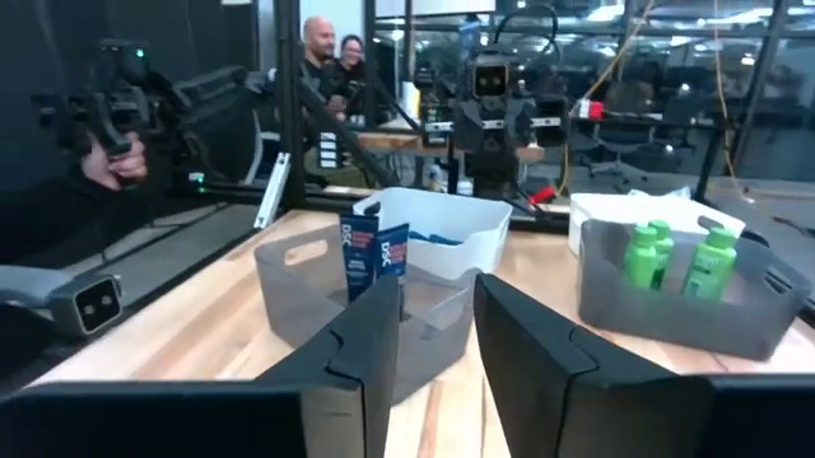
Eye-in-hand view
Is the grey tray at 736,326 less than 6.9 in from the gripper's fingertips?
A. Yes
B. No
B. No
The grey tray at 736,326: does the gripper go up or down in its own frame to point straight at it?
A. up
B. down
B. down
